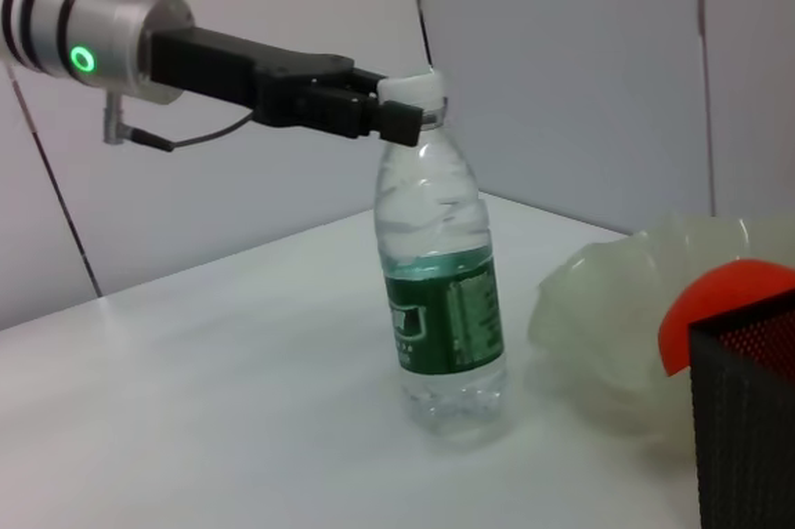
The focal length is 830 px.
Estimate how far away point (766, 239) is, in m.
0.530
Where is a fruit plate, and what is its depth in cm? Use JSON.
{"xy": [603, 304], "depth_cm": 52.0}
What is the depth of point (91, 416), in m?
0.583
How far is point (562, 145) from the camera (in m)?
0.751
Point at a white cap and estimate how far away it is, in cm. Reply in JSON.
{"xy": [422, 90], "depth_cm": 39.9}
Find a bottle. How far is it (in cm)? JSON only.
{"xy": [432, 214], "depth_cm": 41.2}
